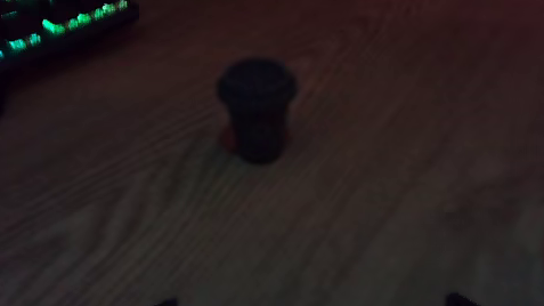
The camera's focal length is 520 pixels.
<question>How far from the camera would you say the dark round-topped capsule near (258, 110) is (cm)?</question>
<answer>22.0 cm or so.</answer>
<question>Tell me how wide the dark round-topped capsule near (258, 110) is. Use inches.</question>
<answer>About 1.2 in.</answer>
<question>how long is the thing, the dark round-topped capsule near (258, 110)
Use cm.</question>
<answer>Maybe 4.7 cm.</answer>
